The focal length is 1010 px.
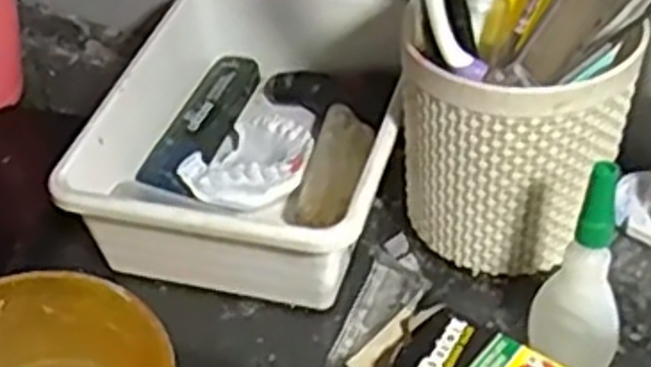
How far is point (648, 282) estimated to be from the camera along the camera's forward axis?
1.521ft

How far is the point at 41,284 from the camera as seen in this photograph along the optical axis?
39.2cm

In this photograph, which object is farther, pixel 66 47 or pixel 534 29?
pixel 66 47

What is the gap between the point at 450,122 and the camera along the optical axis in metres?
0.418

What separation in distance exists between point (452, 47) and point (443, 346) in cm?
11.9

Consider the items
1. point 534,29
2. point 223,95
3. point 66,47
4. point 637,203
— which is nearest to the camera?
point 534,29

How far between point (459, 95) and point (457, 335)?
9.7 centimetres

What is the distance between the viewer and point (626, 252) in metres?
0.482

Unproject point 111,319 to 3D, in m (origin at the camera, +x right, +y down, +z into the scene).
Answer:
(-0.085, 0.054, 0.394)

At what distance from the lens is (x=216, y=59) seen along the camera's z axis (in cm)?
57.3

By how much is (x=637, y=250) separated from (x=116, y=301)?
0.798ft

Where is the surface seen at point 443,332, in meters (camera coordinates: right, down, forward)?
(0.048, 0.061, 0.414)

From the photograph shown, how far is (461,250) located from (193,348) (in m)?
0.129

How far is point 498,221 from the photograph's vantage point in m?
0.443

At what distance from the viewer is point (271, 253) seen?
42.8 centimetres

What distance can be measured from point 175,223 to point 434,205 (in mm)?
117

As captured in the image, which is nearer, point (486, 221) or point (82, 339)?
point (82, 339)

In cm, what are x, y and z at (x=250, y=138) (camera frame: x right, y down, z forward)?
(-3.9, -2.4, 52.8)

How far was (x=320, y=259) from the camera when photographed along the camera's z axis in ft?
1.406

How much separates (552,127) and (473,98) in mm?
33

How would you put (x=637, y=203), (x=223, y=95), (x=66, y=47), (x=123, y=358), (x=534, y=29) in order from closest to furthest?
(x=123, y=358), (x=534, y=29), (x=637, y=203), (x=223, y=95), (x=66, y=47)

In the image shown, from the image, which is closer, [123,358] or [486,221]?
[123,358]

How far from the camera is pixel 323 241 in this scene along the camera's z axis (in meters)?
0.415
